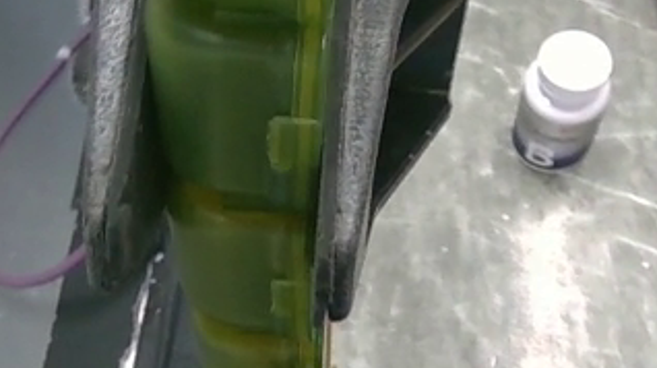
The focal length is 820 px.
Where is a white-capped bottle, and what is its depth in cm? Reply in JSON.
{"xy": [567, 81], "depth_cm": 44.7}
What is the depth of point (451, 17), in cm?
16.0
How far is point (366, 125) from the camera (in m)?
0.108
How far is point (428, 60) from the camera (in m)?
0.163
